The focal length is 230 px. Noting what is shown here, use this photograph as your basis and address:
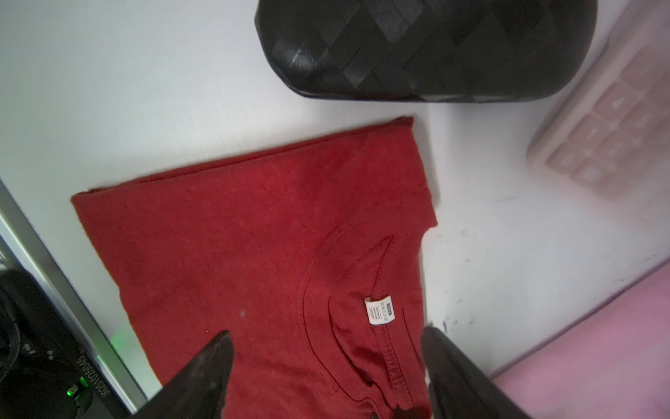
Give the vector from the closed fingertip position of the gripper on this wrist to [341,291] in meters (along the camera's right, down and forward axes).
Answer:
(0.007, 0.008, 0.079)

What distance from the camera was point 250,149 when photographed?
0.490 feet

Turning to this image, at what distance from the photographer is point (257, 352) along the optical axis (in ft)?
0.627

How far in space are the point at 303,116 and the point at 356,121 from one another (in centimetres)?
3.3

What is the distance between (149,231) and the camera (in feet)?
0.522

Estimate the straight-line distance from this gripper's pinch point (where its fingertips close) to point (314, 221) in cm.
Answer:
7.3

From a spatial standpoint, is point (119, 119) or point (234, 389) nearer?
point (119, 119)

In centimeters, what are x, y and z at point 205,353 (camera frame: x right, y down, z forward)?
(-4.2, 4.6, 7.8)

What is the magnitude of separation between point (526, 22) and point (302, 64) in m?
0.109

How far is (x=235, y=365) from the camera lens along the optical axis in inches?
7.65

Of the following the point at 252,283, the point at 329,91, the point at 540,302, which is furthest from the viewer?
the point at 540,302

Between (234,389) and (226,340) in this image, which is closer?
(226,340)

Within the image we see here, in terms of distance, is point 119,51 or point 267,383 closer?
point 119,51

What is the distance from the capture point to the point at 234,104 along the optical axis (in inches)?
5.56

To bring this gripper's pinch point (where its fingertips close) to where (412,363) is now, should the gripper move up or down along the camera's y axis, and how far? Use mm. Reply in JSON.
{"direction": "down", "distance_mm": 78}

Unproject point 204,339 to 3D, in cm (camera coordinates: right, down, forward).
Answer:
(-9.9, 9.7, 18.4)

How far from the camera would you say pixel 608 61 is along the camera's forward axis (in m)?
0.127

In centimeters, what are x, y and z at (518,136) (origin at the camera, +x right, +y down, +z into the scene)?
(12.2, -4.3, 15.3)

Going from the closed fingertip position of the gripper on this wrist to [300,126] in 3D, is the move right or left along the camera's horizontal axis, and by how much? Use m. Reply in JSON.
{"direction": "left", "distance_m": 0.019}

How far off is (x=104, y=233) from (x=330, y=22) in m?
0.188

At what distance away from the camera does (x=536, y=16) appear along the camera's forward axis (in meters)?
0.111

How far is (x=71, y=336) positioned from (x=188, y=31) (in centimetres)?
23.8

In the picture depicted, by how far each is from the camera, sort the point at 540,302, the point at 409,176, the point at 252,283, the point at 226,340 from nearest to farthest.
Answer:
the point at 226,340
the point at 409,176
the point at 252,283
the point at 540,302

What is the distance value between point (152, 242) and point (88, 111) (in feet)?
0.271

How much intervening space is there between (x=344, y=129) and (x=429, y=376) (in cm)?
12.4

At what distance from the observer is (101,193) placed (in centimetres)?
15.0

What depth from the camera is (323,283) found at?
0.170 metres
